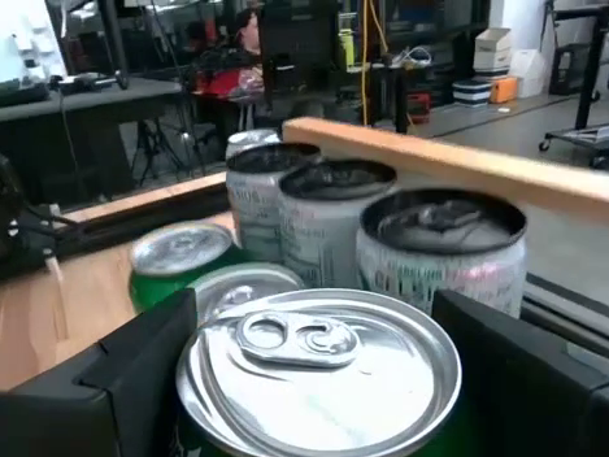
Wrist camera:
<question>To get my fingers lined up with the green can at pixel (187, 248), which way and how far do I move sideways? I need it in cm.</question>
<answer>6.1 centimetres to the left.</answer>
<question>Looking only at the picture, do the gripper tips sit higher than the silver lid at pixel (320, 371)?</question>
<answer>Yes.</answer>
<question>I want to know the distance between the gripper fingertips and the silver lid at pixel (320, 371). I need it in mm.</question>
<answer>31 millimetres.</answer>
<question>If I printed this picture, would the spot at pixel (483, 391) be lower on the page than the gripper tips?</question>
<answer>Yes.</answer>
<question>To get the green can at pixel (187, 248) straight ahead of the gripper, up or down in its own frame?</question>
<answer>Down.</answer>
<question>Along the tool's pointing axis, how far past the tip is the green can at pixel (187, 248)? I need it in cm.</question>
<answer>10.4 centimetres.</answer>
